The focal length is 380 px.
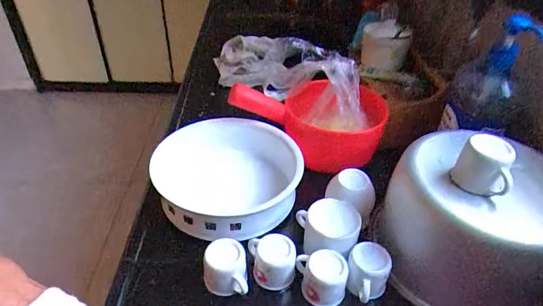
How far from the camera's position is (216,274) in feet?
1.495

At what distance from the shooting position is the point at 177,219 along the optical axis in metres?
0.530

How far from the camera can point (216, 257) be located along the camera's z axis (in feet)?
1.517

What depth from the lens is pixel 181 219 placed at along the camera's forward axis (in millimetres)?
526

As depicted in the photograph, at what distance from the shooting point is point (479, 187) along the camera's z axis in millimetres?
422

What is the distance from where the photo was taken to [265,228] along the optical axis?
0.541m

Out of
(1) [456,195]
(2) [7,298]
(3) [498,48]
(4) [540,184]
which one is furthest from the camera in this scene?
(3) [498,48]

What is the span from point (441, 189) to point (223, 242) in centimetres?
26.9

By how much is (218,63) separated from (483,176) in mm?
677

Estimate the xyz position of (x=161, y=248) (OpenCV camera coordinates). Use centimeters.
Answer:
(-15.7, 13.6, 54.5)

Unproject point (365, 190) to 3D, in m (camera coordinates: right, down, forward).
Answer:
(0.131, 0.052, 0.528)

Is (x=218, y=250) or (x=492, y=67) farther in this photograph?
(x=492, y=67)

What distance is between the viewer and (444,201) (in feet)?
1.436

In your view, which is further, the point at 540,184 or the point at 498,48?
the point at 498,48

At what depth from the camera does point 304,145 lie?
681 millimetres

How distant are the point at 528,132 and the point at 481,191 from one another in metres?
0.192

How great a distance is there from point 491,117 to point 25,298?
60.8 cm

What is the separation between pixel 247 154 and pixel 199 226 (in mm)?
195

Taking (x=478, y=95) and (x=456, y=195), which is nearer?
(x=456, y=195)

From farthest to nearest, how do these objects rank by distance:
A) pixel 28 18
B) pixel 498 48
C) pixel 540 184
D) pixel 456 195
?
pixel 28 18 → pixel 498 48 → pixel 540 184 → pixel 456 195

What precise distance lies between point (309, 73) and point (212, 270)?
1.177 feet

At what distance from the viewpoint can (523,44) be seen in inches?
20.37

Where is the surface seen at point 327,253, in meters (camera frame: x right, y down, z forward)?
(0.068, 0.122, 0.464)
